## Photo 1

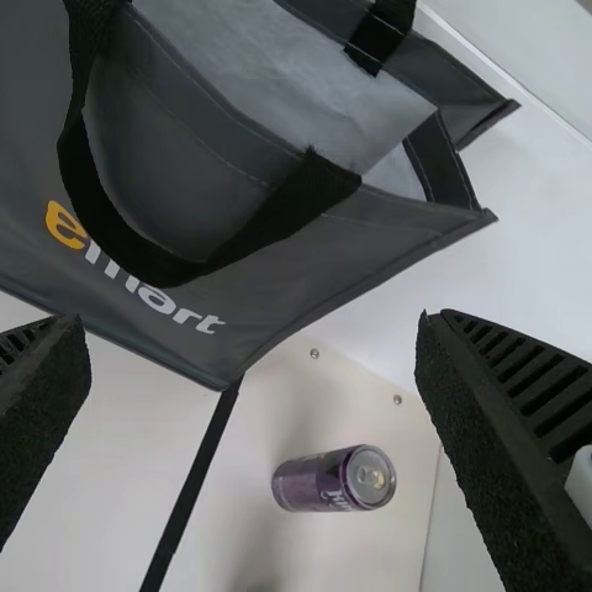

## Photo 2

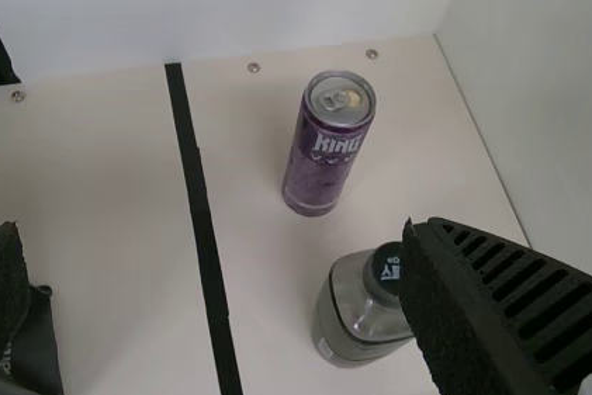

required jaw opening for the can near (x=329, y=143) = 53 millimetres
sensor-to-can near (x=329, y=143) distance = 423 millimetres
